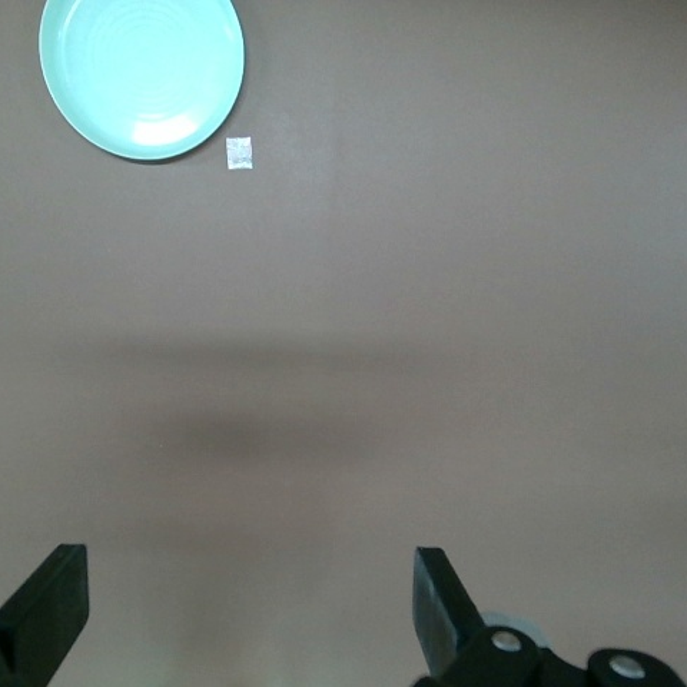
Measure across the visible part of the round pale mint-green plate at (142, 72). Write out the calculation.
Real size ≈ 17.9 cm
Edges: (46, 80), (241, 80)
Size in pixels = 241 - 46 = 195 px
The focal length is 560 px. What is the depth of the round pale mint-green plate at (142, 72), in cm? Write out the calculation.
Distance from the camera = focal length * real size / size in pixels = 560 * 17.9 / 195 = 51.4 cm
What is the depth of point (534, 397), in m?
0.601
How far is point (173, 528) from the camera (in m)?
0.618
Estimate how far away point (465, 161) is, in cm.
54.6
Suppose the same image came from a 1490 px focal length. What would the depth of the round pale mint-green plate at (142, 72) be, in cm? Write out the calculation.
Distance from the camera = focal length * real size / size in pixels = 1490 * 17.9 / 195 = 136.8 cm
